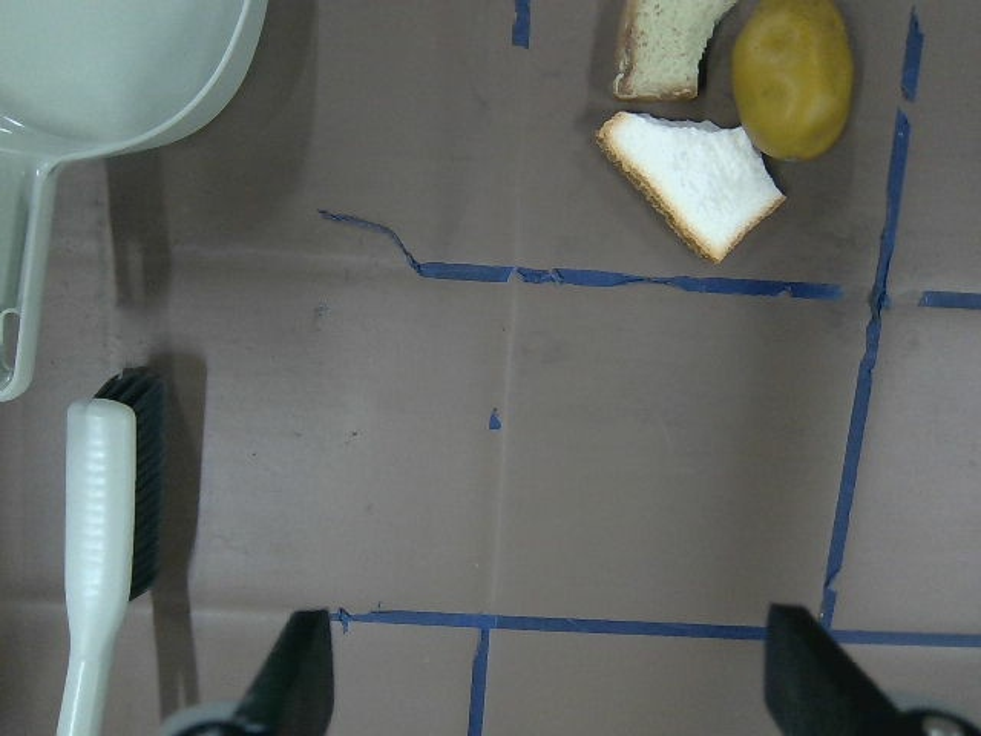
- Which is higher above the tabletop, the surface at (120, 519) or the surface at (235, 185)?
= surface at (120, 519)
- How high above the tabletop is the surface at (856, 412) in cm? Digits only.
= 0.0
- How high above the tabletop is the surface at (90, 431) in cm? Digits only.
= 6.1
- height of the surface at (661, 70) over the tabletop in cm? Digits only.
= 1.7
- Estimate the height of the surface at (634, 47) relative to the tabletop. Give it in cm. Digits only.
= 1.6
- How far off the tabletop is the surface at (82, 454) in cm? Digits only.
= 6.0
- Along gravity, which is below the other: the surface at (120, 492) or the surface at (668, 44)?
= surface at (668, 44)
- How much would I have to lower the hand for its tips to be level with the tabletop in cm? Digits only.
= 30.8
